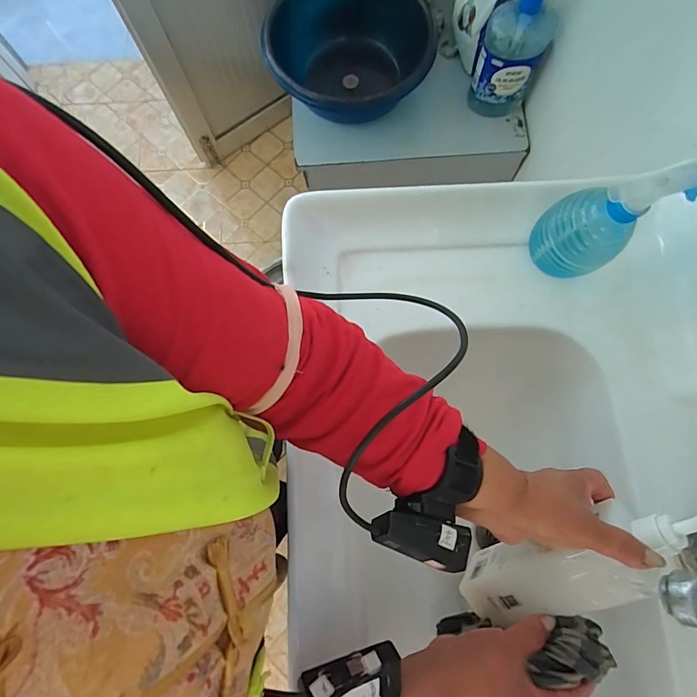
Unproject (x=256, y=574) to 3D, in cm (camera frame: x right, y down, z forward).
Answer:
(-4.8, 12.0, 22.2)

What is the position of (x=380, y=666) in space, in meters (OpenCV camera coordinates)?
(0.024, 0.226, 0.292)

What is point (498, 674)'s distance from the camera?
0.313 metres

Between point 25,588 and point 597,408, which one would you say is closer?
point 25,588

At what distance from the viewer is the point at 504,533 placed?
328mm

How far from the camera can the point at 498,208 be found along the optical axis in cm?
46.6

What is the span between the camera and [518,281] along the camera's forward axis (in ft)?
1.538

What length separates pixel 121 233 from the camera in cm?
15.7

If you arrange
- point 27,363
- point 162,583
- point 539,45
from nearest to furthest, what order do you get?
point 27,363, point 162,583, point 539,45

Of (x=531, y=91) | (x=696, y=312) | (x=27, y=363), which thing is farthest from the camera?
(x=531, y=91)

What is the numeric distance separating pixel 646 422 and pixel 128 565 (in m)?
0.487

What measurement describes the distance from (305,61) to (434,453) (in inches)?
39.68

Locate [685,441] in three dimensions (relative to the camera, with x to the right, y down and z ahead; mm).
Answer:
(349, 96, 409)

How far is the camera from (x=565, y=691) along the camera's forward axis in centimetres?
33.0

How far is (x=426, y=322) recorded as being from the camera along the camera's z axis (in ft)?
1.509

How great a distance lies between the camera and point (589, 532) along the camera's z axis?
30.2cm

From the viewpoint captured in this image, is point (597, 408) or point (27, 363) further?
point (597, 408)

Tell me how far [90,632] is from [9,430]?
7.4cm

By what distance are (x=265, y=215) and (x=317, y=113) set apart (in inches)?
27.26

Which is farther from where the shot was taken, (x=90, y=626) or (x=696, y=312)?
(x=696, y=312)

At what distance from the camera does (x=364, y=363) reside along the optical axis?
28.6 centimetres

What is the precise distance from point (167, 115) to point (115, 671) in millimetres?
1883

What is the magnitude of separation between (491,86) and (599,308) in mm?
616
